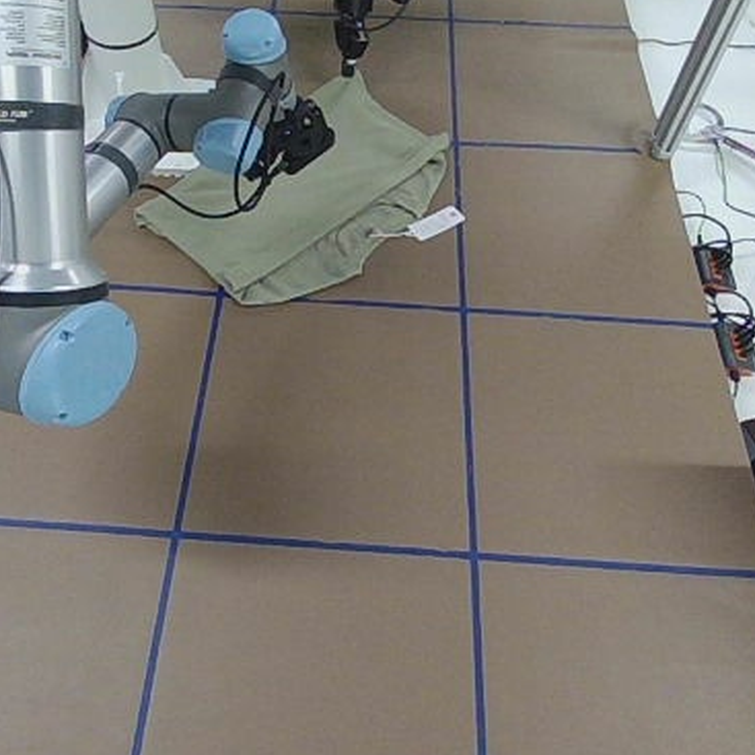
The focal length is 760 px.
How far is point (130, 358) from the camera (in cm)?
72.3
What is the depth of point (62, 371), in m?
0.645
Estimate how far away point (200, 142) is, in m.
0.908
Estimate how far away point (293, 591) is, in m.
0.978
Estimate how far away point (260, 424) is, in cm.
111.6
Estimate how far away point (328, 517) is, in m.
1.035
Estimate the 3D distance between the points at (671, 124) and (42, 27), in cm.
113.7
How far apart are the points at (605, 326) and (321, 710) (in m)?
0.721
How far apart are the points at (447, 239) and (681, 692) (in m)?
0.747
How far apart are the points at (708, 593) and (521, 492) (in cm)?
25.9
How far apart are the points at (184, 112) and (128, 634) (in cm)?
65.4
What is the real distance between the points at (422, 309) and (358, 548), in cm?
40.8
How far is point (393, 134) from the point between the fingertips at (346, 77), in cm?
16.1
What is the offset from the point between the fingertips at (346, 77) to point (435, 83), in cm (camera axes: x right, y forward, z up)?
18.5, 5.2, 0.4
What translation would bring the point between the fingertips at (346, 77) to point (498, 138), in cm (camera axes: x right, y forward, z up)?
29.4, -4.3, -13.4
